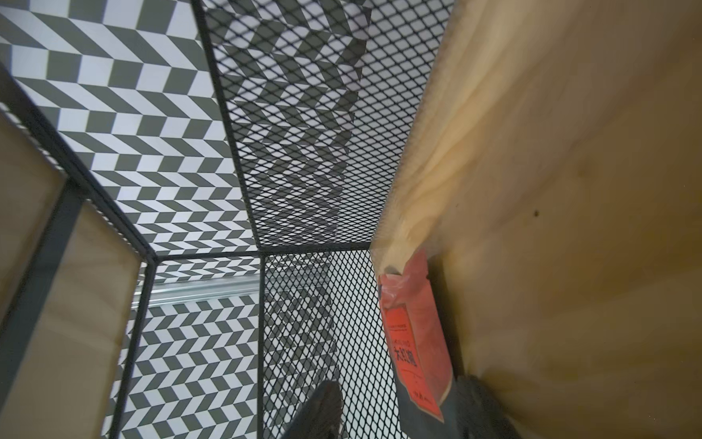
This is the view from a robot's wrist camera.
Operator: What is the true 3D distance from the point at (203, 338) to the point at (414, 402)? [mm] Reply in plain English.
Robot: Just about 559 mm.
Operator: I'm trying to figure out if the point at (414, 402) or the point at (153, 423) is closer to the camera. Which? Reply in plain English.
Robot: That would be the point at (414, 402).
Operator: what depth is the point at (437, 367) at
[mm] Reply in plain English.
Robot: Depth: 117 mm.
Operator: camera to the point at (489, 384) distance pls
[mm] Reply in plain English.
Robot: Depth: 93 mm.
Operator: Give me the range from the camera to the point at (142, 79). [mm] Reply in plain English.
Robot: Roughly 252 mm.
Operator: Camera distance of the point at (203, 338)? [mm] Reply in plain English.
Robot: Looks like 561 mm.
